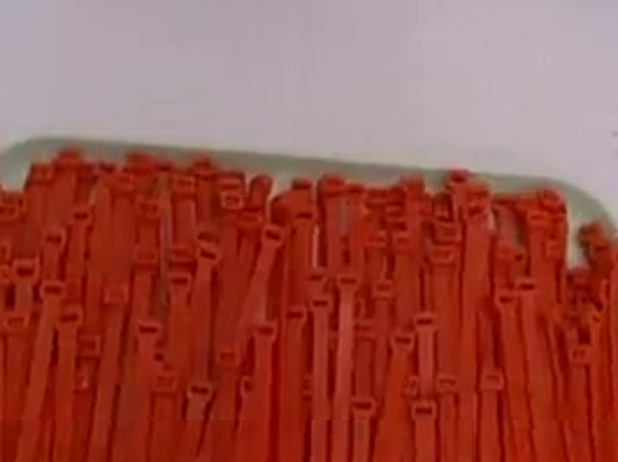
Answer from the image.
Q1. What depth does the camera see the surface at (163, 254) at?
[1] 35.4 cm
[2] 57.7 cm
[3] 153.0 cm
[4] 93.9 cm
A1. 1

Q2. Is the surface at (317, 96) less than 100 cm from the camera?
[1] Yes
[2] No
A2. 1

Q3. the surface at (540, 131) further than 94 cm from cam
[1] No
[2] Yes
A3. 1

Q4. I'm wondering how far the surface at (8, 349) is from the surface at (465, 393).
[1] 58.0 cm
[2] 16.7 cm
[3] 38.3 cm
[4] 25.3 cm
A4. 2

